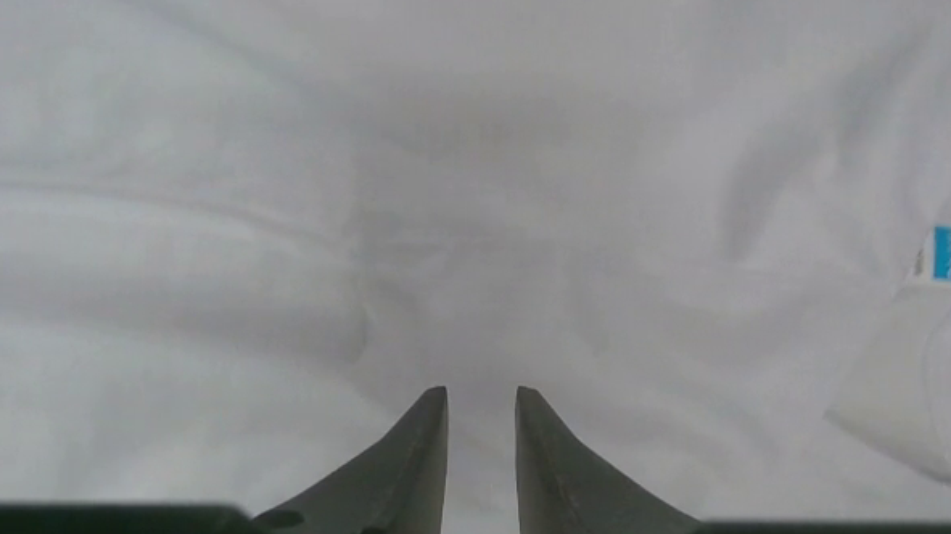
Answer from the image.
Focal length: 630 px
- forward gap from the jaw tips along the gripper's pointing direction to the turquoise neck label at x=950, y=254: 8.1 cm
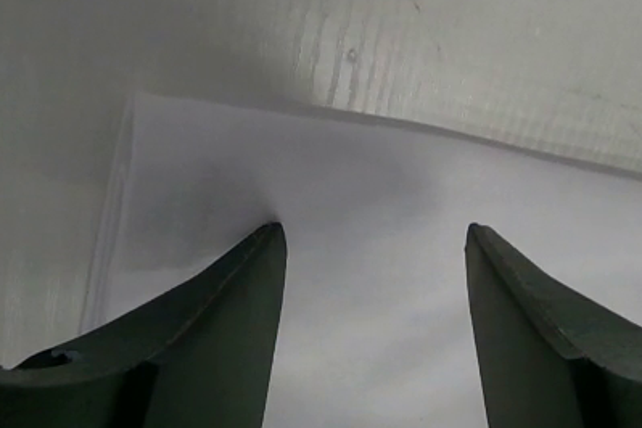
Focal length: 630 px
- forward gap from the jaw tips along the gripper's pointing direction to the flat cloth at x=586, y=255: 2.6 cm
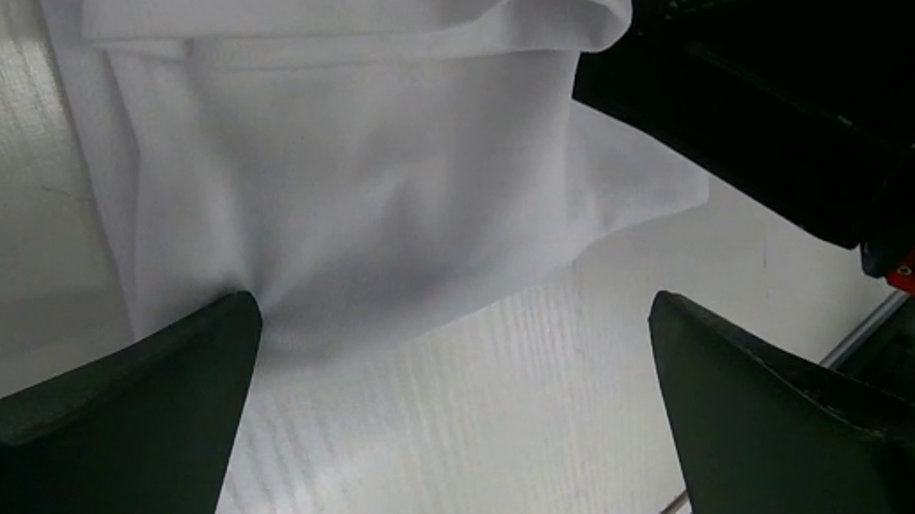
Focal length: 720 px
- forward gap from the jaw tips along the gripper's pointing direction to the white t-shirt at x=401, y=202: 2.7 cm
